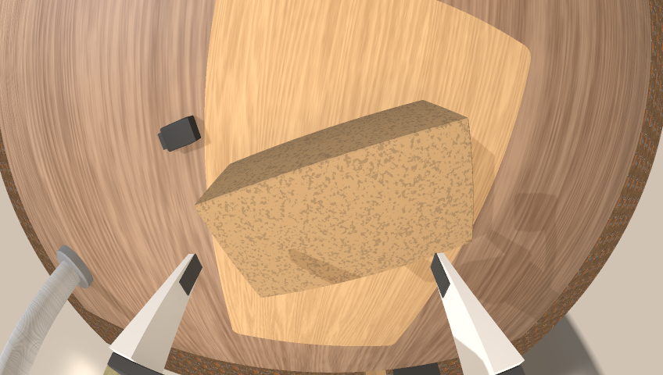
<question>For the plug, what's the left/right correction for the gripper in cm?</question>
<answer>10.5 centimetres to the left</answer>
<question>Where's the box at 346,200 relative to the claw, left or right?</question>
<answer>Right</answer>
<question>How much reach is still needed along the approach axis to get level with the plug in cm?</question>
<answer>8.7 centimetres</answer>
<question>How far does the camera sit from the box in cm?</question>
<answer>11.9 centimetres</answer>
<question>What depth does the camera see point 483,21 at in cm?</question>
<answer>12.5 centimetres</answer>
